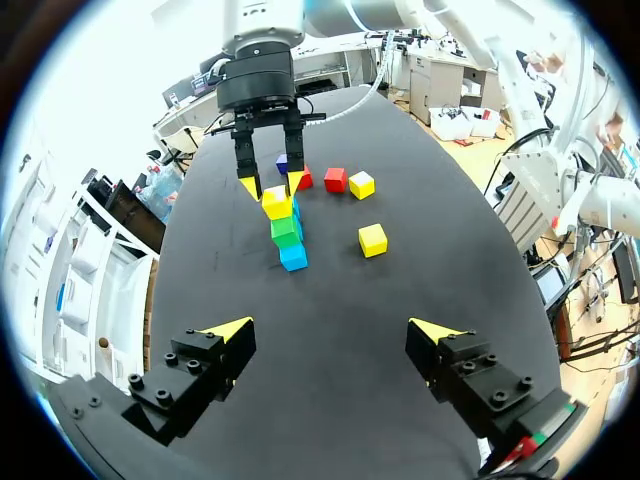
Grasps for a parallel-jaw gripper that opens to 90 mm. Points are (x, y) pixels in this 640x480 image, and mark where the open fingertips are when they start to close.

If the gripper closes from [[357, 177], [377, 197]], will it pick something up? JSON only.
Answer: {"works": true}

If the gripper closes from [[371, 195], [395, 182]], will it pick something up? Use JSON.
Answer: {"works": false, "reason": "finger_hits_object"}

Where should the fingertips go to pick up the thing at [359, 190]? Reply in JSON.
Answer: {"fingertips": [[347, 192], [376, 186]]}

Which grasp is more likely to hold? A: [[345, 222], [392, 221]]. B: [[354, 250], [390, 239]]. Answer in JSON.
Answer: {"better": "B", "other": "misses"}

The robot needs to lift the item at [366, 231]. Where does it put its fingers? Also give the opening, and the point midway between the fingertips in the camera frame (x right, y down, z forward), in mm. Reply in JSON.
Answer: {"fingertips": [[354, 250], [390, 239]], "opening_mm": 53, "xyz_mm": [60, 0, 288]}

